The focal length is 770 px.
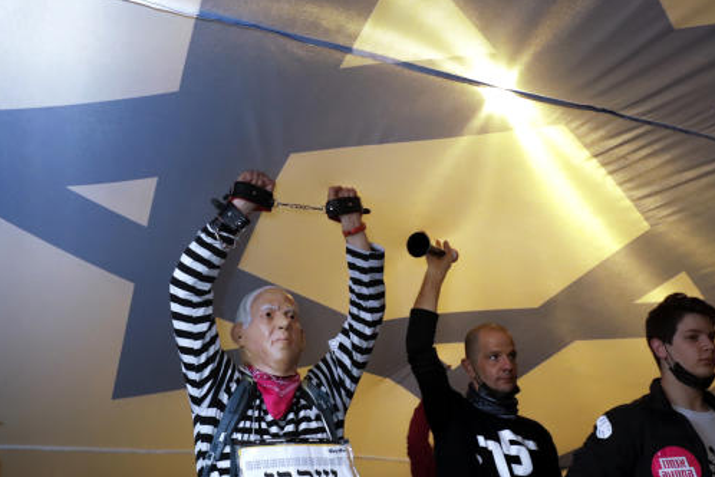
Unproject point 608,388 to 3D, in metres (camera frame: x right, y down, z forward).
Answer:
(1.58, 0.95, 5.00)

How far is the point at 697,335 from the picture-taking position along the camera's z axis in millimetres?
2901

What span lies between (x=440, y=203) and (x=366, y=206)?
0.32m

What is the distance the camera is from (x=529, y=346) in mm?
4515

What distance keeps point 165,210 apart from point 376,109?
96 cm

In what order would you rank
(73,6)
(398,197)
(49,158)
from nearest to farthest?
(73,6) → (49,158) → (398,197)

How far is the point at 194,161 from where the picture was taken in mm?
2850

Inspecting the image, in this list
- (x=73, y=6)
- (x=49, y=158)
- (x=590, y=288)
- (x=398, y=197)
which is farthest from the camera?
(x=590, y=288)

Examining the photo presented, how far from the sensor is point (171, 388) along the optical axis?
3972 millimetres

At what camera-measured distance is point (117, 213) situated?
9.84 ft

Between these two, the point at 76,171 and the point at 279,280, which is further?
the point at 279,280

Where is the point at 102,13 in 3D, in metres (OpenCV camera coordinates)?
(-0.76, -0.67, 2.23)

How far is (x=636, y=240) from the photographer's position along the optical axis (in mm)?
3670

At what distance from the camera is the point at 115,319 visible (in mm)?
3491

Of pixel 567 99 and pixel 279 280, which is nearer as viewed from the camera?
pixel 567 99

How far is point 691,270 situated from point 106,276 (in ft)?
9.27

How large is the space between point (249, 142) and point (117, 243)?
0.77m

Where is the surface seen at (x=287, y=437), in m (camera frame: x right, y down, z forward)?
(-0.21, 0.60, 2.33)

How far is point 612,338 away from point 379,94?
8.31 ft

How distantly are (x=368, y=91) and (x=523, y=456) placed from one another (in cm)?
140

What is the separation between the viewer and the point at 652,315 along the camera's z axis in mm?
3097

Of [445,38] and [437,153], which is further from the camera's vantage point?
[437,153]

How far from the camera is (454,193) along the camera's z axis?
127 inches
